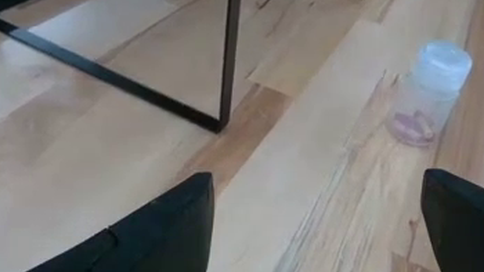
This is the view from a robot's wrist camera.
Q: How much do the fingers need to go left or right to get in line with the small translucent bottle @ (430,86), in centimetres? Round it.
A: Around 8 centimetres to the right.
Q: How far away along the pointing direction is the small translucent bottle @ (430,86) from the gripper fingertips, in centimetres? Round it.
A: That'd be 16 centimetres.
